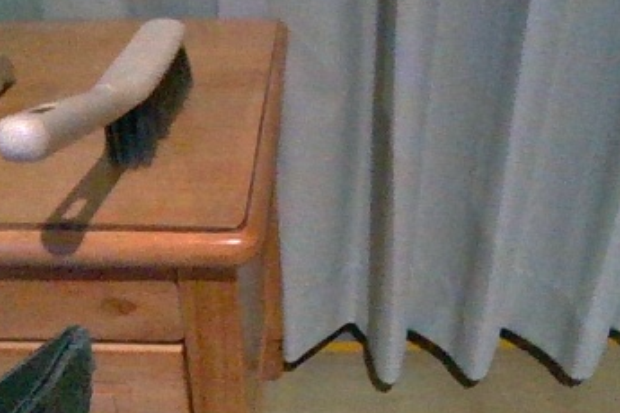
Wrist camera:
* **fingertip distance (the brush handle at (42, 130)) (centimeters):** 27
